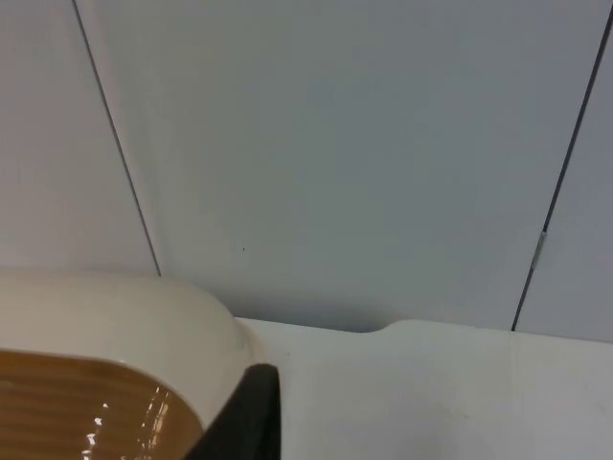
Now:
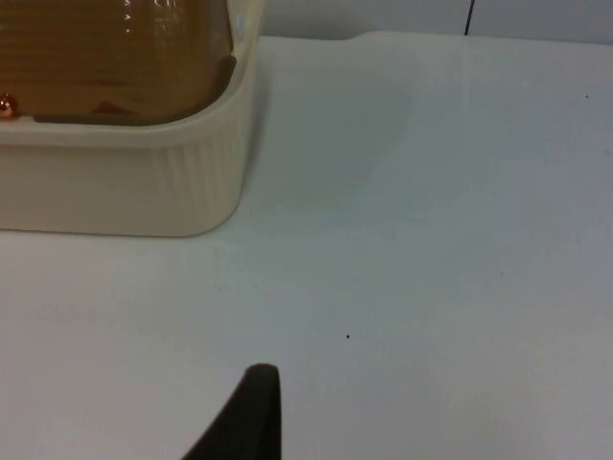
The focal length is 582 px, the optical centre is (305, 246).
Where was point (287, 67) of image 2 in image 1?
[303, 375]
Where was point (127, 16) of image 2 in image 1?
out of view
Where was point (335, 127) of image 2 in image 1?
out of view
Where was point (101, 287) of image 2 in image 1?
out of view
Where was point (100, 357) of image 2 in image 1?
out of view
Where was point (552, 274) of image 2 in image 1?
out of view
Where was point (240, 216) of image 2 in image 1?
out of view
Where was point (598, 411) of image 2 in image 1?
out of view
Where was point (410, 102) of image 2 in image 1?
[445, 443]
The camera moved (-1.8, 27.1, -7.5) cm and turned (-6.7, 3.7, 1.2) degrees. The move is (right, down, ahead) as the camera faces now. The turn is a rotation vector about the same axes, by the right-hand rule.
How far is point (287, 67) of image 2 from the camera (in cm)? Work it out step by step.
In image 1: (303, 375)
Lens distortion: small
Corrected for the turn = (303, 375) rotated by (6.7, -3.7, -1.2) degrees = (268, 306)
Shift in y = 306 - 67 = 239 px
Pixels from centre = 306 - 246 = 60 px
Depth = (focal length · move down - pixels from centre · move ahead) / shift = (582 · 27.1 - 60 · (-7.5)) / 239 = (15772.2 - (-450)) / 239 = 16222.2 / 239 = 67.9 cm
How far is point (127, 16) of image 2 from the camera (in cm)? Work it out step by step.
In image 1: out of view, so can't triangulate
Estimated depth ≈ 38.8 cm
